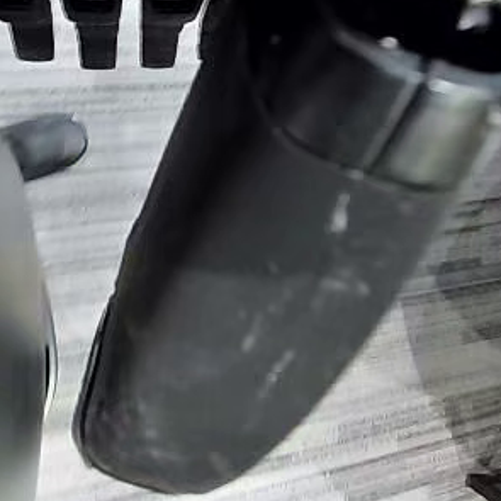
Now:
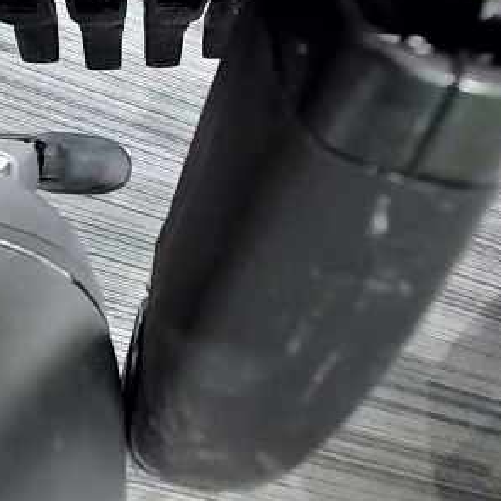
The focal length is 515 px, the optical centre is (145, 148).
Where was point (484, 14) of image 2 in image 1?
on the gripper
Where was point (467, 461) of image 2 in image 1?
[458, 261]
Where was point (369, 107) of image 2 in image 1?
on the gripper
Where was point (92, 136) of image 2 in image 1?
[37, 117]
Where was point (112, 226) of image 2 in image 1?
[89, 191]
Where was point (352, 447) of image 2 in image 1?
hidden
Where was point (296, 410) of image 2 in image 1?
on the gripper
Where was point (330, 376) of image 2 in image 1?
on the gripper
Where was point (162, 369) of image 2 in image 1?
on the gripper
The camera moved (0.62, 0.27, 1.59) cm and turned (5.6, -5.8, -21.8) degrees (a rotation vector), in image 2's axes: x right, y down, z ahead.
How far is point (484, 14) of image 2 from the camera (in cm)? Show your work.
Same point in image 1: it moves with the camera, so can't triangulate
Depth by eye ≈ 5.0 cm
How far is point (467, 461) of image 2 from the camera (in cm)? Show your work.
Same point in image 1: (458, 261)
Lens distortion: small
Corrected for the turn = (458, 261) rotated by (-5.6, 5.8, 21.8) degrees = (464, 455)
Parallax in y = 455 - 461 = -6 px, too small to triangulate
Depth by eye ≈ 67.8 cm
